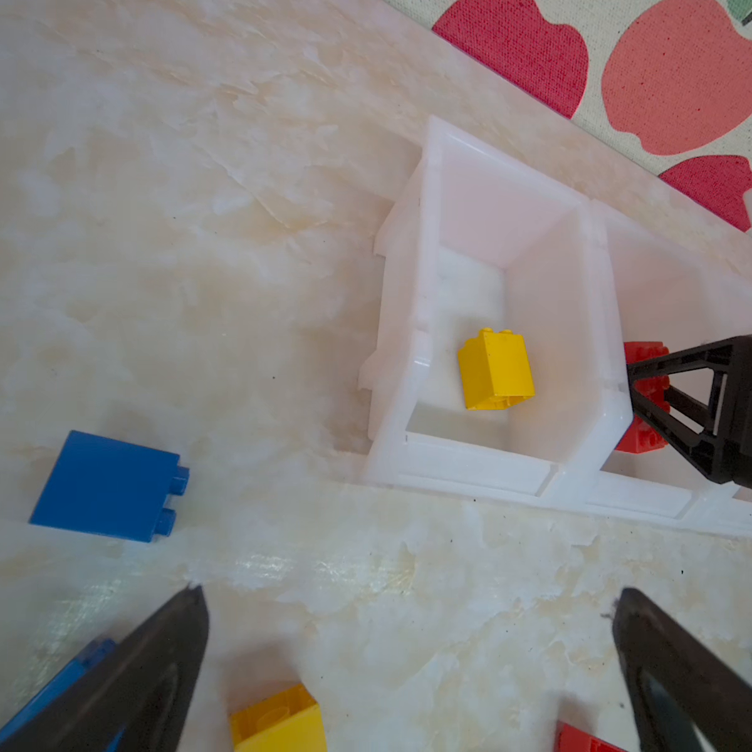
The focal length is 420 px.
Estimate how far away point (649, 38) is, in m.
0.424
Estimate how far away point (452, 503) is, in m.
0.252
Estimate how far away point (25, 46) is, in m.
0.226
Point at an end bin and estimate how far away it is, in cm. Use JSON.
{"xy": [473, 195], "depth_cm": 26.8}
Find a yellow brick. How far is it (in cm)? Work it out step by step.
Position in the image: (495, 371)
Edges: (460, 374), (529, 362)
Span in pixels = √((529 - 460)² + (374 - 362)²) = 70 px
Physical span ≈ 4.4 cm
Depth = focal length · physical span / span in pixels = 420 · 4.4 / 70 = 26.4 cm
